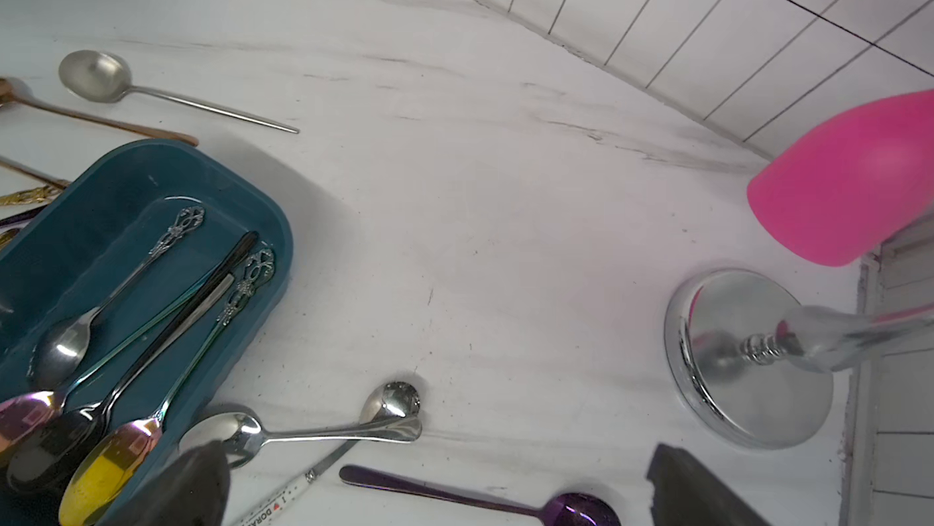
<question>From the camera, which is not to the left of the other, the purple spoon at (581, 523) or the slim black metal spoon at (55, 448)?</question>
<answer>the purple spoon</answer>
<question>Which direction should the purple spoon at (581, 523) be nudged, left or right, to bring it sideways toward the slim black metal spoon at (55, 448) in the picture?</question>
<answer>left</answer>
